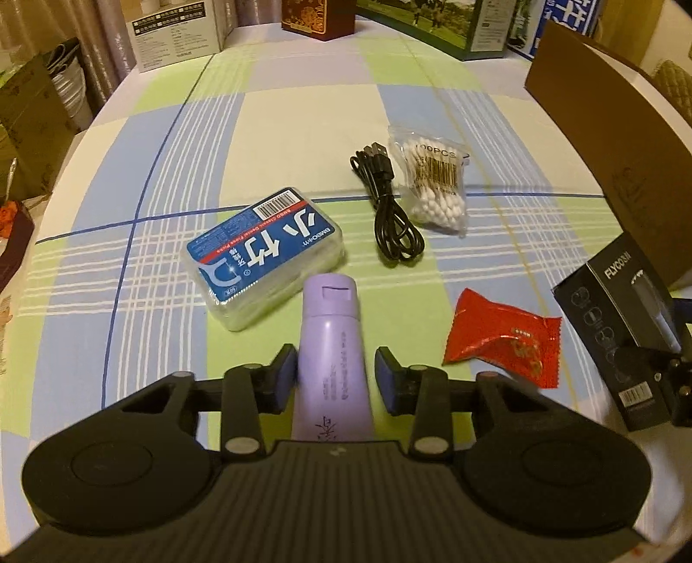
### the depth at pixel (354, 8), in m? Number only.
0.364

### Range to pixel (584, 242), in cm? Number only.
22.0

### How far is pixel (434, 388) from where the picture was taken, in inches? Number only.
3.4

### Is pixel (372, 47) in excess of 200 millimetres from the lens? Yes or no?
yes

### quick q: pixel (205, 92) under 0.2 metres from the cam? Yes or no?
no

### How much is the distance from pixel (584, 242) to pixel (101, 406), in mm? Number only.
381

